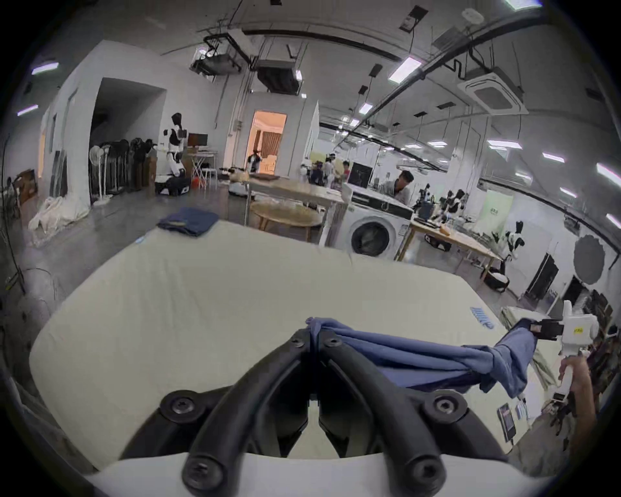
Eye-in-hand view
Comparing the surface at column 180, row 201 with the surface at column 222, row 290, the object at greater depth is the surface at column 180, row 201.
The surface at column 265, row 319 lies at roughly 48.1 centimeters from the camera.
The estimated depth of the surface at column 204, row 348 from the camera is 34.2 centimeters.
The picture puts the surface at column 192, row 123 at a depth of 359.1 centimeters.
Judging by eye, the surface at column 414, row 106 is 598.9 centimeters from the camera.
